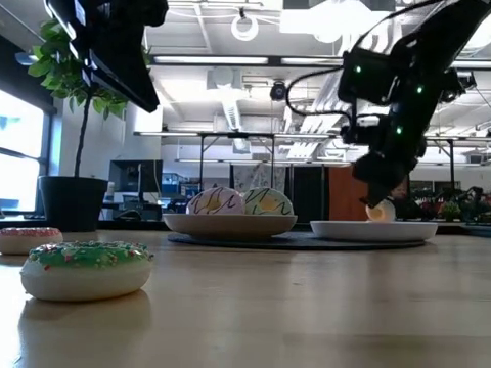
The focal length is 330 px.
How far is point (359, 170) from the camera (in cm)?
44.2
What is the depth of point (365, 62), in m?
0.46
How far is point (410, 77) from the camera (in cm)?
43.4
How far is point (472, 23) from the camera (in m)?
0.42
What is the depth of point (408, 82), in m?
0.43
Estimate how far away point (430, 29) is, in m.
0.42
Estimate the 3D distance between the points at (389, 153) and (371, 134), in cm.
3.7
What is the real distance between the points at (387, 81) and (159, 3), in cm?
30.1
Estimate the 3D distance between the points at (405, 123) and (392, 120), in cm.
1.9
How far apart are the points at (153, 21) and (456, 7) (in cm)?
38.2
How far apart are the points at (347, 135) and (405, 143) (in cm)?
8.0
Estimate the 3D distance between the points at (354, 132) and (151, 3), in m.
0.31
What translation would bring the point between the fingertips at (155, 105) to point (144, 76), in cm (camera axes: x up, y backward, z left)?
2.6, 2.2, 0.5
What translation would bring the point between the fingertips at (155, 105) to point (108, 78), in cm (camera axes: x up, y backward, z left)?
2.9, 0.4, 5.0
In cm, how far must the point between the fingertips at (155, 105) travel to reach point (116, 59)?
6.0
